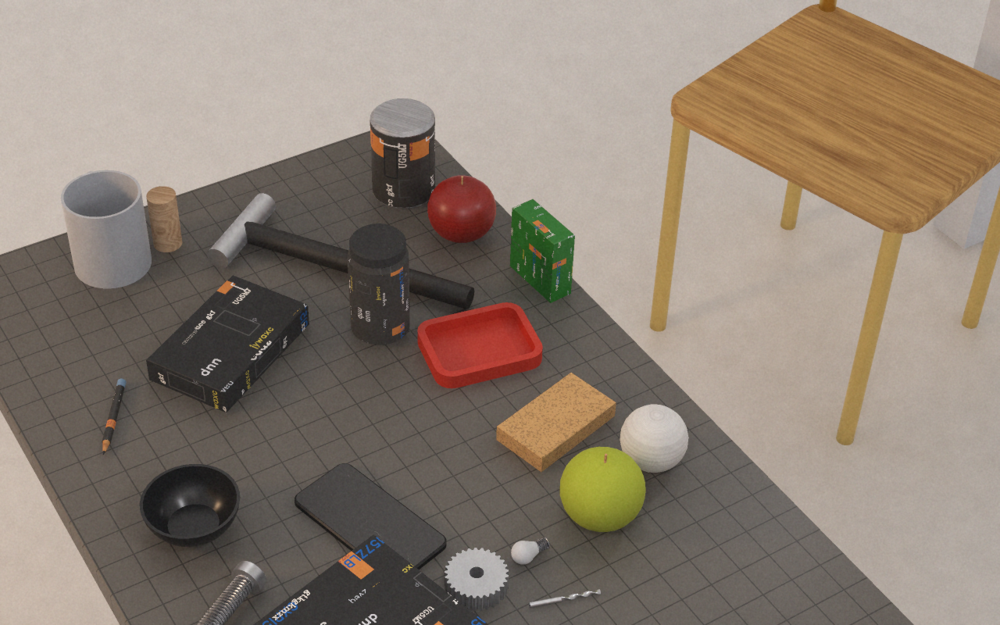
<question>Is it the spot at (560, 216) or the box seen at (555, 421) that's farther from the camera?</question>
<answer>spot at (560, 216)</answer>
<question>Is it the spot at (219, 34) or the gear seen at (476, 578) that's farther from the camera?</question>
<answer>spot at (219, 34)</answer>
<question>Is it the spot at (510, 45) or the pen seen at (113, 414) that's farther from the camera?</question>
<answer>spot at (510, 45)</answer>
